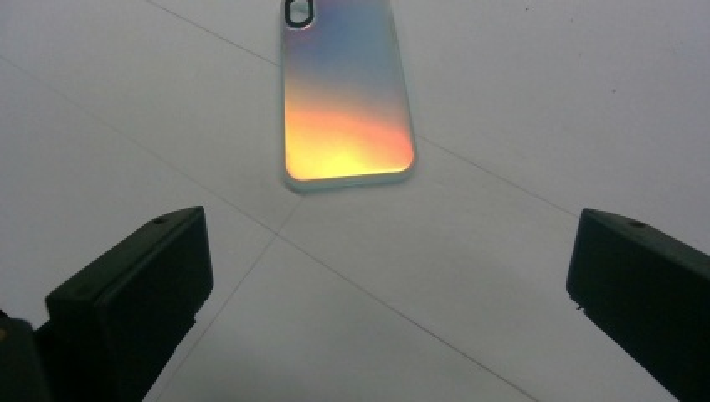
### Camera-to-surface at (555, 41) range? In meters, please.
0.237

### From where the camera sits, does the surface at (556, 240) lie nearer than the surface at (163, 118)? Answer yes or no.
yes

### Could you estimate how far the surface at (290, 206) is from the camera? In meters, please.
0.203

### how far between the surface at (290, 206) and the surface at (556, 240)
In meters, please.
0.143

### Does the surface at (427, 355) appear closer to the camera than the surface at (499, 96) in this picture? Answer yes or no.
yes

